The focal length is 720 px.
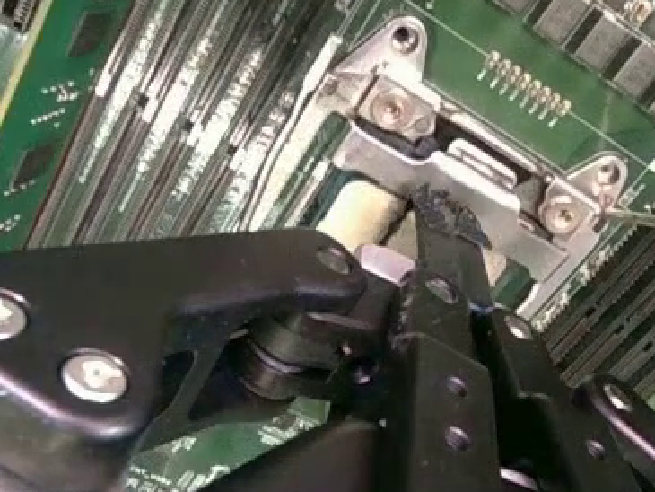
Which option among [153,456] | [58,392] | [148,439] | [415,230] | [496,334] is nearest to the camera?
[58,392]

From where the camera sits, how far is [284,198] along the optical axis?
164 millimetres

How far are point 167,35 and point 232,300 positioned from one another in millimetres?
76

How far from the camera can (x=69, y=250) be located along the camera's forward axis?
0.085 m

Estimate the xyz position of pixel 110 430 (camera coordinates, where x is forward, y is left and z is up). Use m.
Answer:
(0.066, 0.020, -0.017)

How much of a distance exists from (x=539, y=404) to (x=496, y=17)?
0.083 m

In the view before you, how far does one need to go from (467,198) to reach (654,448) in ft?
0.225

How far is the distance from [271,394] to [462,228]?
0.063 meters

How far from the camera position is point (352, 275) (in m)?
0.113

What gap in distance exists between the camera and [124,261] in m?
0.089

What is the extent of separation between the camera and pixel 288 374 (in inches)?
4.23

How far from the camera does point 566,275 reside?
17.0 cm

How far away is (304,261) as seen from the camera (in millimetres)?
109

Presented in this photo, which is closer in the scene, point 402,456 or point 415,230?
point 402,456

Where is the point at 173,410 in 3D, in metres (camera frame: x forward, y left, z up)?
(0.095, 0.020, -0.022)

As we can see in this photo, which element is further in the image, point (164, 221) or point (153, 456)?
point (153, 456)

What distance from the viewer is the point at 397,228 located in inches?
6.28

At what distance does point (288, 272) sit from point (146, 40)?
70 mm

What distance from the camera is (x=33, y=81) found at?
0.413 feet

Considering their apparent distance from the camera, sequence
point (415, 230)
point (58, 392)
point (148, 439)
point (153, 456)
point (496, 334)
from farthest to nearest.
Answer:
point (153, 456)
point (415, 230)
point (496, 334)
point (148, 439)
point (58, 392)

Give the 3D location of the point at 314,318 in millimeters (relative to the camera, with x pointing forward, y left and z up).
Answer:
(106, 2, -11)

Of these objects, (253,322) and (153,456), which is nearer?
(253,322)

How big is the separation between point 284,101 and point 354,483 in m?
0.097
